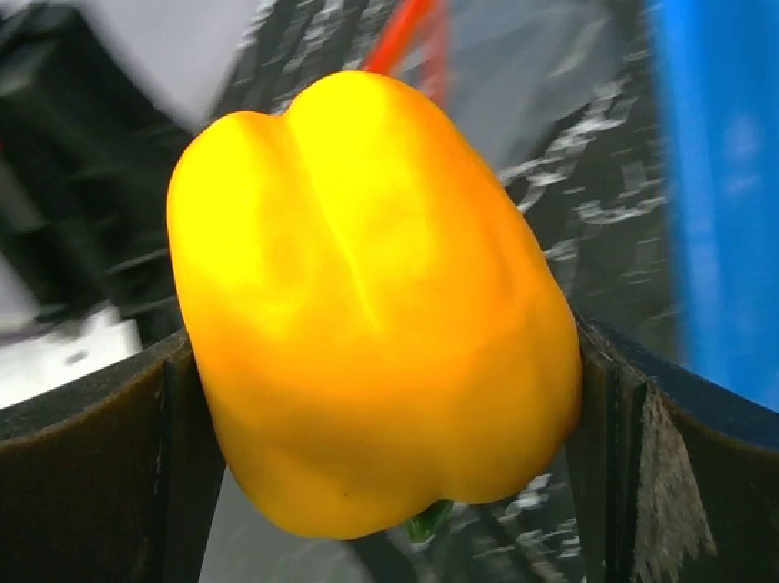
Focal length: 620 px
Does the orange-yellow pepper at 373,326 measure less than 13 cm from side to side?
yes
